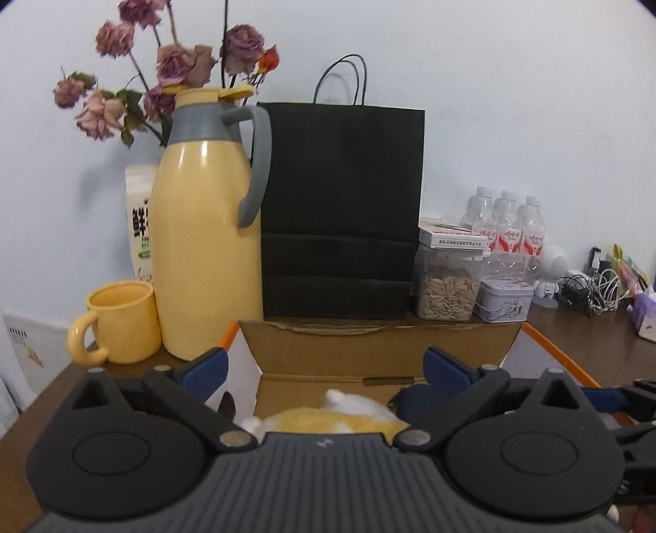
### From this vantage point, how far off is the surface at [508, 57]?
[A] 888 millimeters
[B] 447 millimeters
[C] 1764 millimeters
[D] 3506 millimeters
[B]

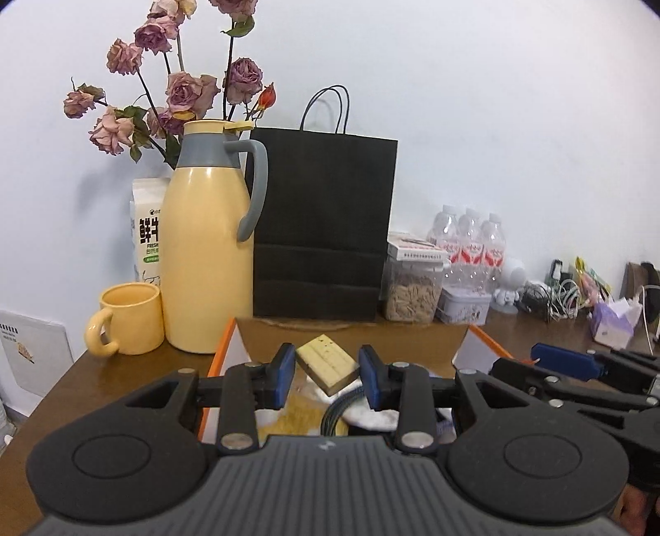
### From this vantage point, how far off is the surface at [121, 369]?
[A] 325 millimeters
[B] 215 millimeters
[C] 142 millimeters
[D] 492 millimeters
[A]

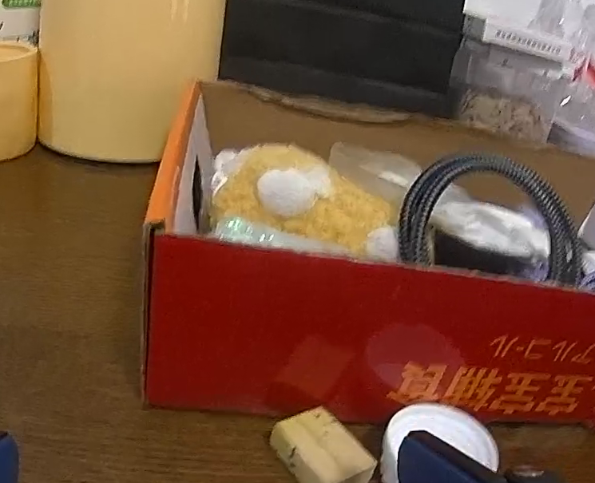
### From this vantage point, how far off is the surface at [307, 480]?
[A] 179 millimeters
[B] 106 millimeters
[A]

